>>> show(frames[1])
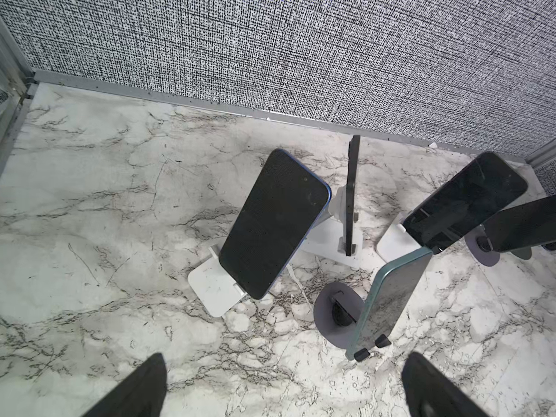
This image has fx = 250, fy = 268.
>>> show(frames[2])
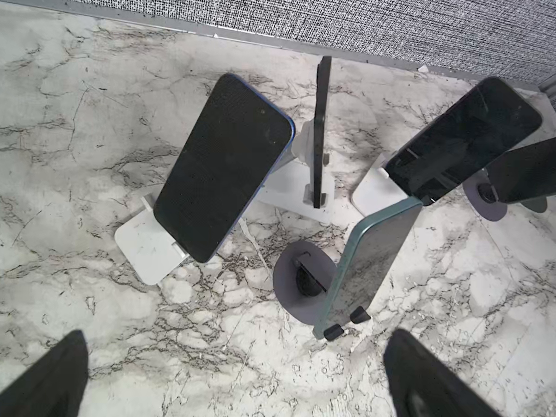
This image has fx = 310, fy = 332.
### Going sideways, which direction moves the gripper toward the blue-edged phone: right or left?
right

